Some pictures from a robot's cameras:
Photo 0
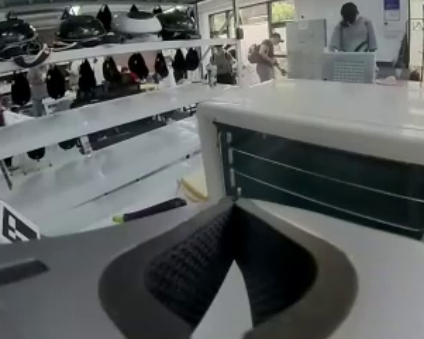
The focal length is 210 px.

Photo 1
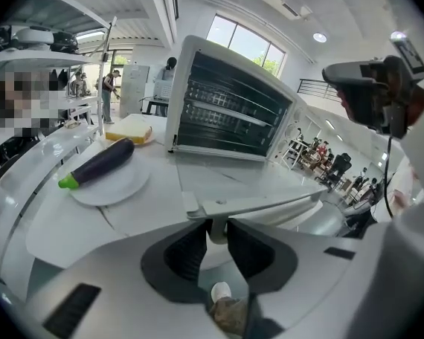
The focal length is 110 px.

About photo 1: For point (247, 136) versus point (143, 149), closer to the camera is point (143, 149).
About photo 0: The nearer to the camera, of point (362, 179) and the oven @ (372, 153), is the oven @ (372, 153).
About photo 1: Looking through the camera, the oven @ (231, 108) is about 0.9 feet away.
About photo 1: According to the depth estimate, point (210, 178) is 0.8 feet from the camera.
